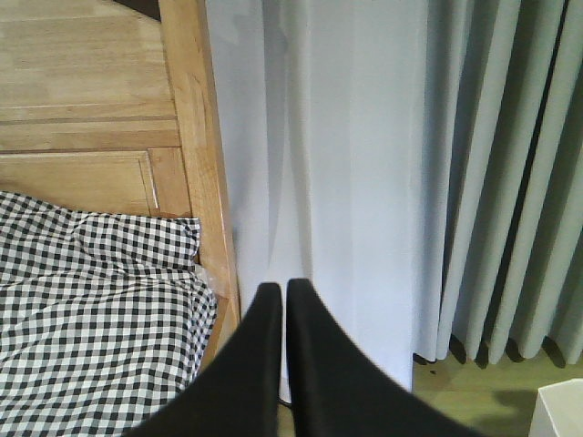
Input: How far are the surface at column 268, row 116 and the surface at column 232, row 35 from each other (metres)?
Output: 0.170
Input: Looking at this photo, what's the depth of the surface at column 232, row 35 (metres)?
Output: 0.872
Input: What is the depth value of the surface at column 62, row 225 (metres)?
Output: 0.858
